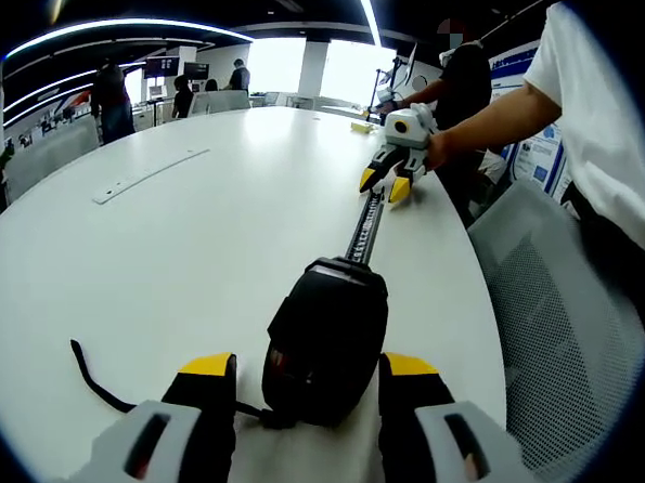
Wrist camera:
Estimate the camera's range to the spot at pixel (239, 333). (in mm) ~146 mm.
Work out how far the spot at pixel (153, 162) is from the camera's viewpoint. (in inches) ~14.8 in.
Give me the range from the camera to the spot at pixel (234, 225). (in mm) ~245 mm.
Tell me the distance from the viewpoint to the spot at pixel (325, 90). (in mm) ~4732 mm.
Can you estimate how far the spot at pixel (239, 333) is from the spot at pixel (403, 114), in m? ~0.396 m.
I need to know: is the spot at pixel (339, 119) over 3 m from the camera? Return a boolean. False
